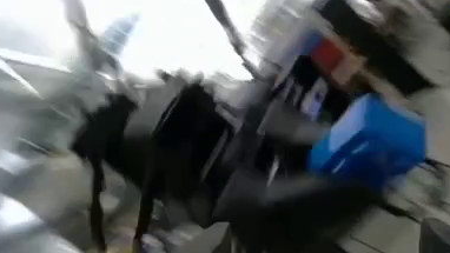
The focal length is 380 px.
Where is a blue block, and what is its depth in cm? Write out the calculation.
Pixel: (370, 150)
Opposite edges: (331, 129), (425, 154)
Size in the image = √((425 - 331)² + (154 - 129)²) = 97 px
True size ≈ 4.8 cm
Distance = focal length × true size / size in the image = 380 × 4.8 / 97 = 18.8 cm
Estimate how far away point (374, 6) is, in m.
4.17
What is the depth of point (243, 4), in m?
3.67
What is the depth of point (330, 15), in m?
3.90
